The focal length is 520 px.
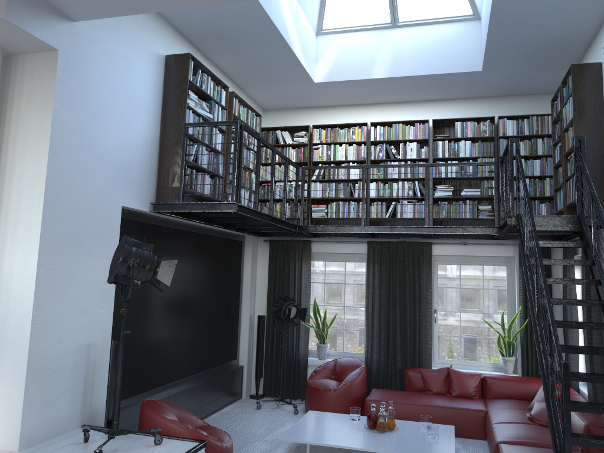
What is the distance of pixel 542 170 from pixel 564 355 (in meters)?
2.49

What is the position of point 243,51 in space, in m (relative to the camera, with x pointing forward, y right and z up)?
(6.40, -0.72, 1.88)

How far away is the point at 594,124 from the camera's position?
5.39 meters

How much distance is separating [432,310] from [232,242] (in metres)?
3.09

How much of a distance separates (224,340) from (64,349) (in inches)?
134

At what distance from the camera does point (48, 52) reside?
414 cm

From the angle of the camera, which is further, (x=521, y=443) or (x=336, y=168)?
(x=336, y=168)

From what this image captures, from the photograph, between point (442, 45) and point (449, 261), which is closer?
point (442, 45)

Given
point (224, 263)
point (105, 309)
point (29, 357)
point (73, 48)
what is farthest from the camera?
point (224, 263)

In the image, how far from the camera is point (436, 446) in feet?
16.5

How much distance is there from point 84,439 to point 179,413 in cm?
102

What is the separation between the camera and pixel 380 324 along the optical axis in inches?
296

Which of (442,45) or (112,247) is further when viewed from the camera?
(442,45)

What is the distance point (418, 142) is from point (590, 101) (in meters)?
2.65

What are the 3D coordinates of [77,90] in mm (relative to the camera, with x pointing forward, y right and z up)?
(4317, -1854, 950)

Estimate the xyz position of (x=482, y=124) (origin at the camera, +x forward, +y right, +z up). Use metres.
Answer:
(7.39, 2.56, 1.15)

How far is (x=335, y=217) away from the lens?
25.5 feet

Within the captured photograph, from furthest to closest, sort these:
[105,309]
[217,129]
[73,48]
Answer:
[217,129] → [105,309] → [73,48]

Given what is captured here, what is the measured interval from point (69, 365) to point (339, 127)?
5.26 meters

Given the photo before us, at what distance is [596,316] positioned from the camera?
215 inches

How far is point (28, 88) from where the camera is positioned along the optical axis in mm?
4143

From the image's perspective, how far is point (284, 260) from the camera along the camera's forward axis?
8068 mm

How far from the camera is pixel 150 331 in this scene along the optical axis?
555 cm
